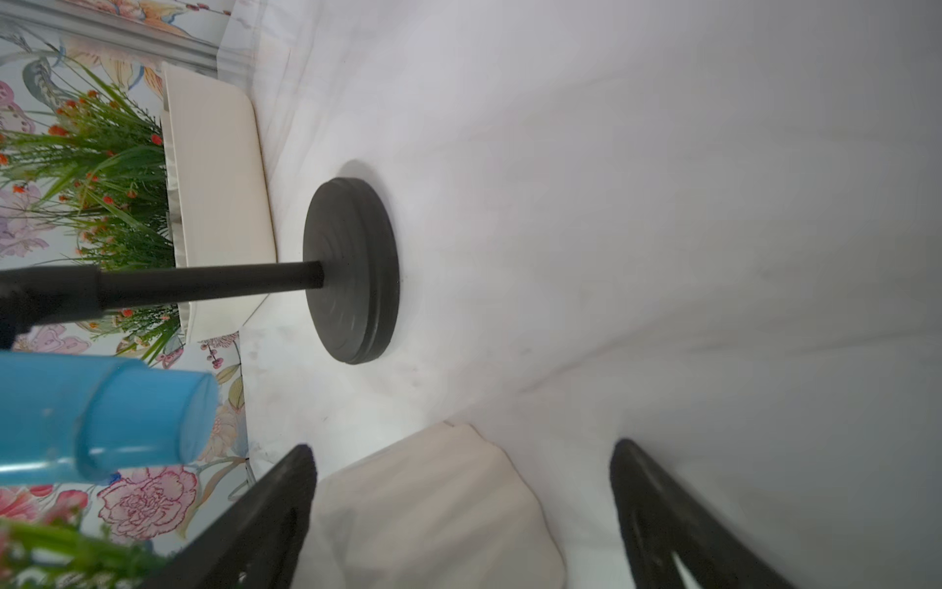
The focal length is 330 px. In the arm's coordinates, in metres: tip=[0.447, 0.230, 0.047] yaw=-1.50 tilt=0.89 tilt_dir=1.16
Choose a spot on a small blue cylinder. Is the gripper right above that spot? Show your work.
Small blue cylinder: pixel (96, 415)
Going straight down, the gripper lands at: (533, 427)
Offset right in the image: about -0.060 m
Offset up in the image: about 0.017 m
Image right, in the arm's axes = (cos(yaw), sin(yaw)) = (cos(-1.50), sin(-1.50)) = (0.071, -0.997)
Image up, in the arm's axes = (-sin(yaw), cos(yaw)) = (0.997, 0.071)
Move = offset right * image right + offset up * image up = -0.060 * (0.071, -0.997) + 0.017 * (0.997, 0.071) = (0.013, 0.061) m
Target = tip + move = (0.447, 0.230) + (0.013, 0.061) = (0.460, 0.291) m
Length of the move = sqrt(0.013^2 + 0.061^2) = 0.062 m
Lined up (within 0.02 m)? 0.062 >= 0.02, so no
